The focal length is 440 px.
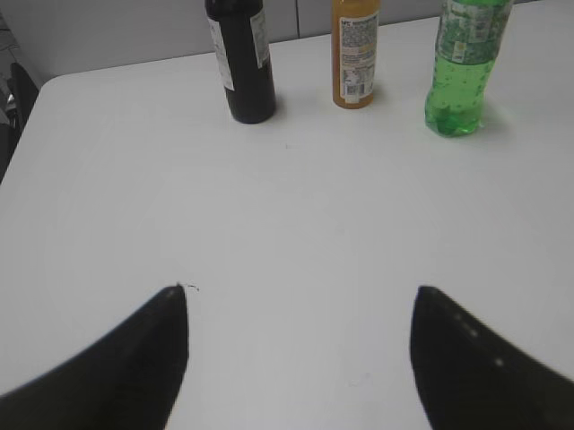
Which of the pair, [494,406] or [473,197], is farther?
[473,197]

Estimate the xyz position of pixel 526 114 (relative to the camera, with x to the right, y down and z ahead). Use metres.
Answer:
(0.273, -0.102, 0.514)

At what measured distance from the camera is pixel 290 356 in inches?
14.02

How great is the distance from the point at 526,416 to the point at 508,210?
1.316 ft

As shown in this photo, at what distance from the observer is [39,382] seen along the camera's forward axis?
7.4 cm

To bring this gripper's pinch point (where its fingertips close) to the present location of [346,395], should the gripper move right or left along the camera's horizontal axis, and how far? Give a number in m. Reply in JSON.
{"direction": "right", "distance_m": 0.041}

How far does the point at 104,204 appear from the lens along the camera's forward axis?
48.2cm

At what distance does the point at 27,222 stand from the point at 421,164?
16.82 inches

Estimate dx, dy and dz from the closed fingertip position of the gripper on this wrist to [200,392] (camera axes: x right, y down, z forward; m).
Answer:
(-0.071, 0.115, 0.222)

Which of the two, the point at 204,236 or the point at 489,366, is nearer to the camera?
the point at 489,366

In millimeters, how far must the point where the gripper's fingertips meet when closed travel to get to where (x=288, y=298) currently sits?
276

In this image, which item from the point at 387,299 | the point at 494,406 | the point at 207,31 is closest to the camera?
the point at 494,406

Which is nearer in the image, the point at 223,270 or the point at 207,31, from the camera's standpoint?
the point at 223,270

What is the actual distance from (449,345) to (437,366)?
0.010 metres

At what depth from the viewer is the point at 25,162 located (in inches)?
21.08

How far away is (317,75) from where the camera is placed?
2.011 ft

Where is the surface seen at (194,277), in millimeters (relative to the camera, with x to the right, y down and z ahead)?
(-90, 70, 412)

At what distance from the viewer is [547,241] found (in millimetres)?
400

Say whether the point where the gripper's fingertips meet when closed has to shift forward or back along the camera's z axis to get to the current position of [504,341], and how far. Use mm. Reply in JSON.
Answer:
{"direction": "back", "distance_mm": 31}

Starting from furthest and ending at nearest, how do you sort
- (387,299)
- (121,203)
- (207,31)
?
(207,31)
(121,203)
(387,299)

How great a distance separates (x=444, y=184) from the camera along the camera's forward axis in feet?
1.503

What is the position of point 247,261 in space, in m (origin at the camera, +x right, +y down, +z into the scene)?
(-0.041, 0.056, 0.420)

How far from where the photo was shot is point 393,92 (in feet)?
1.874

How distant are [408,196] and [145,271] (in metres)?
0.271

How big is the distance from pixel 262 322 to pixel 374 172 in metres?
0.206

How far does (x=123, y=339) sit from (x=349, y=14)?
428 mm

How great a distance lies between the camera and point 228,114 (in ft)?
1.883
